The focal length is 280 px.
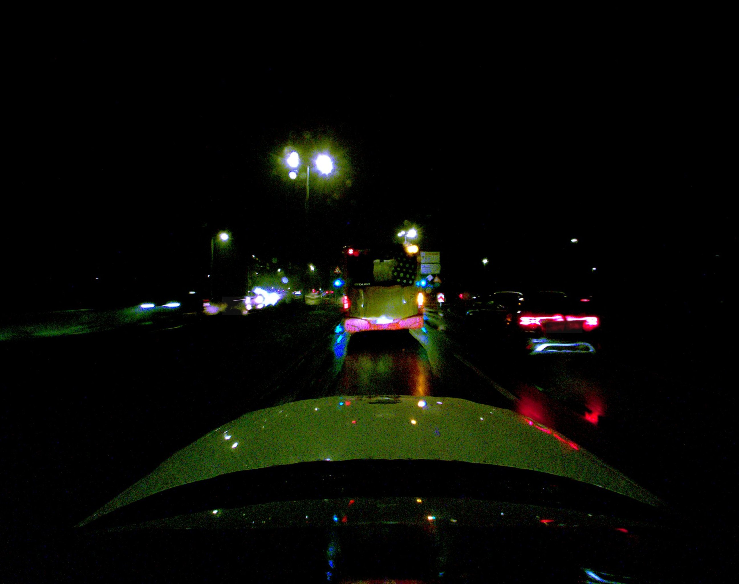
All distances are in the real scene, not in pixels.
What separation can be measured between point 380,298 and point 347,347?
1703 mm

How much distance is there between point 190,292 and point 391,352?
113 ft

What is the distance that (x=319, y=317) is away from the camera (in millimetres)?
14739

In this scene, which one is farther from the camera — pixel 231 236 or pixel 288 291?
pixel 231 236

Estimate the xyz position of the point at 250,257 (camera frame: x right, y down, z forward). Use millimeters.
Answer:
(-22300, -5739, 49489)

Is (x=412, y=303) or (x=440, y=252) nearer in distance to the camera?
(x=412, y=303)

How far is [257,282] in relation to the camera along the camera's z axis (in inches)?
328

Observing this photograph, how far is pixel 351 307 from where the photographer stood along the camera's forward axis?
324 inches

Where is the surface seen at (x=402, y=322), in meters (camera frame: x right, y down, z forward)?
(0.83, 0.95, 8.24)

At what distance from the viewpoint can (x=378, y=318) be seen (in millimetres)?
8247

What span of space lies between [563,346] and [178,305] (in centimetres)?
2043

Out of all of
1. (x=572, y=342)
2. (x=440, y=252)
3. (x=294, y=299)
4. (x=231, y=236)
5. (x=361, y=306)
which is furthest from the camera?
(x=231, y=236)

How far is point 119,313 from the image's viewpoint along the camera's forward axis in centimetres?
1810

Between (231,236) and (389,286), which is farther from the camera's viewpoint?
(231,236)

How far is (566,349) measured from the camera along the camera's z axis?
5183 millimetres

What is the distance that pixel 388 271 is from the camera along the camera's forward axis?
27.0ft

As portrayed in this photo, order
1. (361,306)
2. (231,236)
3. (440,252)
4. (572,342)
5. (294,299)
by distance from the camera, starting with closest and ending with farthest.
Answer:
(572,342), (361,306), (294,299), (440,252), (231,236)

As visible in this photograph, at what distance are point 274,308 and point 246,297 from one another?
28.5 metres

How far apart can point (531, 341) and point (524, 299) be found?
95cm

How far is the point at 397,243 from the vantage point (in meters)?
8.31

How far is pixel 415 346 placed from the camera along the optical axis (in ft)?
25.5

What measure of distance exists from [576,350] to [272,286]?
7910 mm

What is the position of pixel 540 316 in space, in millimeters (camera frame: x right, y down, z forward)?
(3254, 500, 5426)
